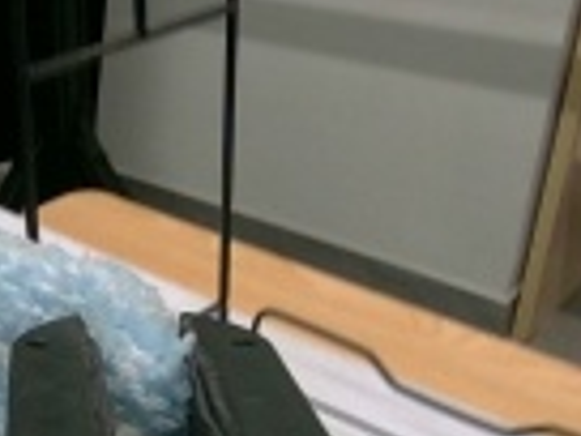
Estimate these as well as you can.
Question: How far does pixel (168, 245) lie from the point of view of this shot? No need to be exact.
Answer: ~63 cm

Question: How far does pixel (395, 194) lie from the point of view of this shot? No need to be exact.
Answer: ~166 cm

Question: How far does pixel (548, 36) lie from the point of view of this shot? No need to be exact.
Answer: ~145 cm

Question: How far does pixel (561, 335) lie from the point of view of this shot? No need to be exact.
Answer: ~168 cm

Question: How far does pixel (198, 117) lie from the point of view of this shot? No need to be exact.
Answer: ~174 cm

